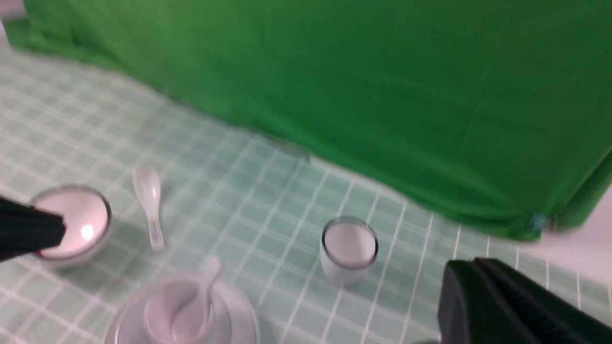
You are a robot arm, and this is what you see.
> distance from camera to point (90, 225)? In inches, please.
23.1 in
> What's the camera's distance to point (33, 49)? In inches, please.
32.7 in
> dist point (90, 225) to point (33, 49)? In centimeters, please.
46.0 cm
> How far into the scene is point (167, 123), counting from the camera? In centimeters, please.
76.6 cm
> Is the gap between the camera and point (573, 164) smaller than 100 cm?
yes
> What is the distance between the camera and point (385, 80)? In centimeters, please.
64.2 cm
